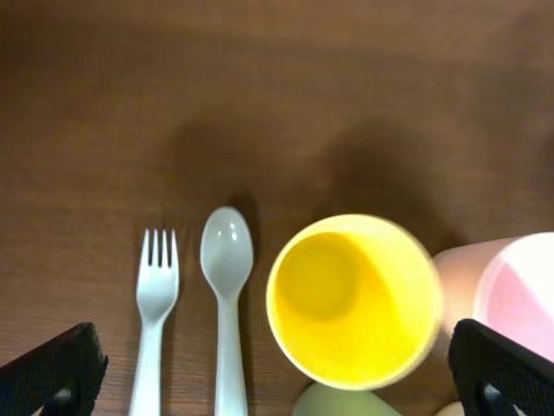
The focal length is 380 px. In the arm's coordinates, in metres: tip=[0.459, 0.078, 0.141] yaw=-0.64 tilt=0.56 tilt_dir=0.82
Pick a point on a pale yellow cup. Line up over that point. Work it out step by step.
Pale yellow cup: pixel (354, 299)
Spot straight below the gripper: (267, 301)
Offset right in the image ≈ 0.060 m
Offset up in the image ≈ -0.010 m
Image right, in the arm's axes = (cos(yaw), sin(yaw)) = (cos(-0.64), sin(-0.64)) = (0.802, -0.597)
Image up, in the arm's axes = (-sin(yaw), cos(yaw)) = (0.597, 0.802)
Move = offset right * image right + offset up * image up = 0.060 * (0.802, -0.597) + (-0.010) * (0.597, 0.802) = (0.042, -0.044) m
Goal = tip + move = (0.459, 0.078) + (0.042, -0.044) = (0.501, 0.034) m
Length of the move = sqrt(0.042^2 + (-0.044)^2) = 0.061 m
Lined up before the move (within 0.02 m)? 0.061 >= 0.02, so no
